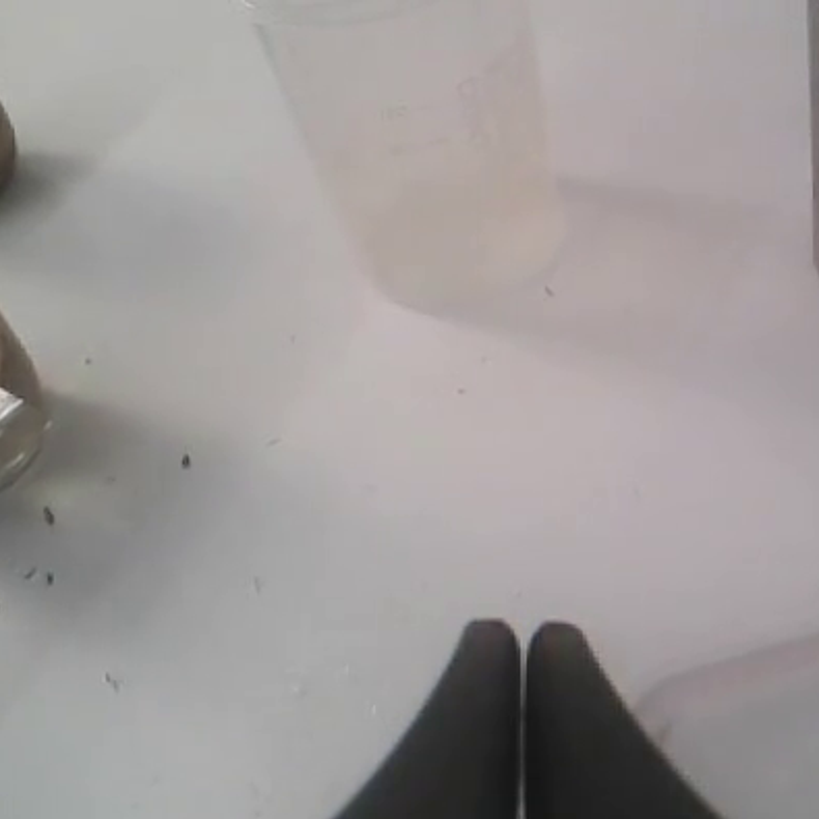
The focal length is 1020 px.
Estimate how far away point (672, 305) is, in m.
0.395
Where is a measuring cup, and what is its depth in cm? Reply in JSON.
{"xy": [415, 98], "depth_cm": 33.4}
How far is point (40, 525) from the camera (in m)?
0.390
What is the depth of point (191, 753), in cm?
31.8
